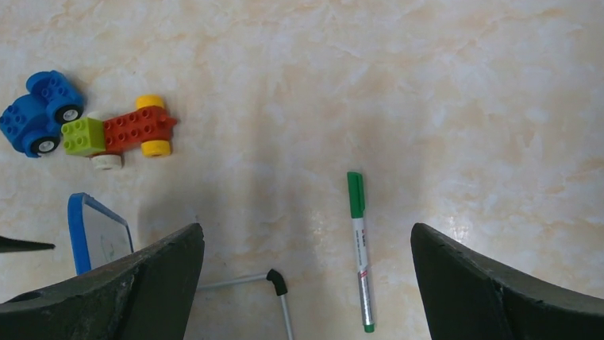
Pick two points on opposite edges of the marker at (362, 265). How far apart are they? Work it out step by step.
Actual span ≈ 14.0 cm
Opposite edges: (354, 173), (369, 332)
Apparent span = √((369 − 354)² + (332 − 173)²) = 160 px
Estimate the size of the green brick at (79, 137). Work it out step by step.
Actual span ≈ 3.8 cm
Opposite edges: (63, 140), (103, 134)
Apparent span = √((103 − 63)² + (140 − 134)²) = 40 px
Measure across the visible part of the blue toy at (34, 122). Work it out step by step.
Actual span ≈ 9.6 cm
Opposite edges: (14, 149), (67, 80)
Apparent span = √((67 − 14)² + (149 − 80)²) = 87 px
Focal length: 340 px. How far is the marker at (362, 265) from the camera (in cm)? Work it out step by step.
Depth = focal length × actual span / apparent span = 340 × 14.0 / 160 = 29.8 cm
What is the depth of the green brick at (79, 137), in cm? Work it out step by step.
Depth = focal length × actual span / apparent span = 340 × 3.8 / 40 = 32.3 cm
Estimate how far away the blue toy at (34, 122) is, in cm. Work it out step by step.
Depth = focal length × actual span / apparent span = 340 × 9.6 / 87 = 37.5 cm
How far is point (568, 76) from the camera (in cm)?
27.6
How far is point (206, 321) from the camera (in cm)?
34.7
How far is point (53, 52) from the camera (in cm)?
41.3
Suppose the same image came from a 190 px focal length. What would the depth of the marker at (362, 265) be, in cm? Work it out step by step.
Depth = focal length × actual span / apparent span = 190 × 14.0 / 160 = 16.6 cm
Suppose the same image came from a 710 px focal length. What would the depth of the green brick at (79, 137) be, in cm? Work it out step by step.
Depth = focal length × actual span / apparent span = 710 × 3.8 / 40 = 67.5 cm
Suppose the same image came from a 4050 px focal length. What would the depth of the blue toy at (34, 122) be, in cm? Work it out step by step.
Depth = focal length × actual span / apparent span = 4050 × 9.6 / 87 = 446.9 cm
